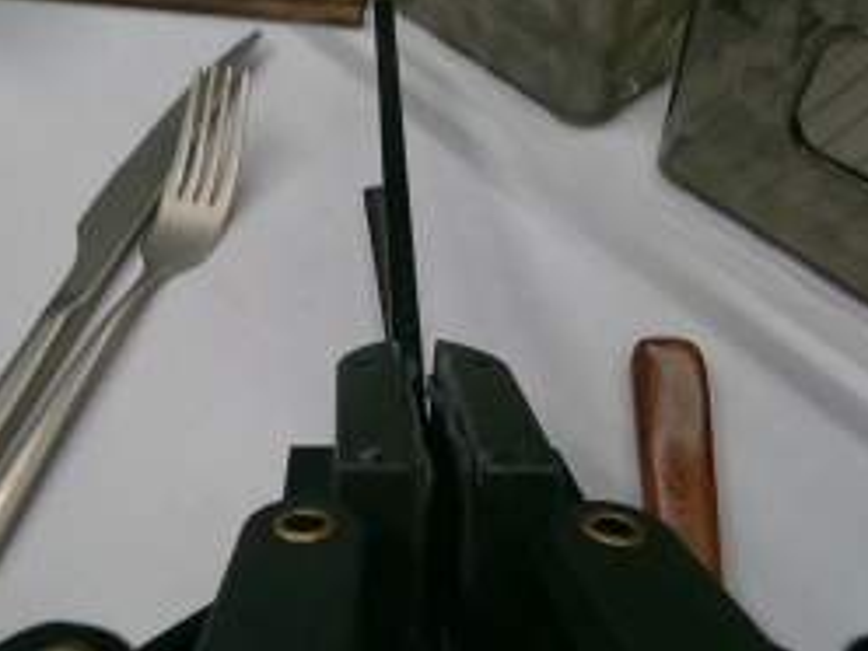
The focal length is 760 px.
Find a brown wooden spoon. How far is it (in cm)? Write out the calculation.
Location: (677, 439)
Edges: (642, 462), (711, 456)
Size in pixels = √((711 − 642)² + (462 − 456)²) = 69 px
Physical size ≈ 1.4 cm
Distance from the camera = focal length × physical size ÷ size in pixels = 760 × 1.4 ÷ 69 = 15.4 cm
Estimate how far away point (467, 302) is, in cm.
19.6
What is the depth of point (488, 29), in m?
0.228
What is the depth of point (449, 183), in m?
0.219
